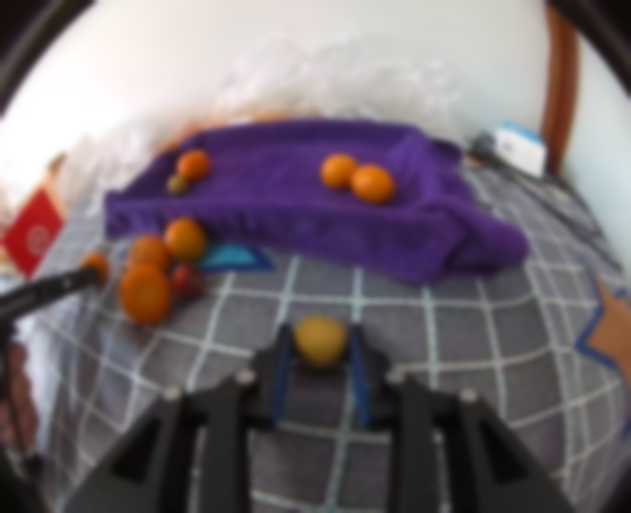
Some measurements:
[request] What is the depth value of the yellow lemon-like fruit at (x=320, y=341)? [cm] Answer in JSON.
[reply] {"answer_cm": 10}
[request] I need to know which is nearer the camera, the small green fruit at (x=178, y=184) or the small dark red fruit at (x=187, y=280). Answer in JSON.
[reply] {"answer": "small dark red fruit"}
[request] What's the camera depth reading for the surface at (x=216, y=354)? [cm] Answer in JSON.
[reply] {"answer_cm": 12}
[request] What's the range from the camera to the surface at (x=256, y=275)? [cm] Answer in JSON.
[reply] {"answer_cm": 16}
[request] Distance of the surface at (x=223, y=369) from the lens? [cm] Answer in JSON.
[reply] {"answer_cm": 12}
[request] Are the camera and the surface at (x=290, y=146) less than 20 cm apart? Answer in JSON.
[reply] {"answer": false}
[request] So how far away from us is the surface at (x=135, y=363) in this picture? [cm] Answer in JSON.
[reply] {"answer_cm": 11}
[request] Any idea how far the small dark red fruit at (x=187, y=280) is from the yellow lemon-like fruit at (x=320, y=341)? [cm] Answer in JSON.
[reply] {"answer_cm": 10}
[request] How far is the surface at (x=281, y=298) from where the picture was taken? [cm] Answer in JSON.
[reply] {"answer_cm": 14}
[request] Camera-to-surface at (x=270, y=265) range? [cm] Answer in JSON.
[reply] {"answer_cm": 16}
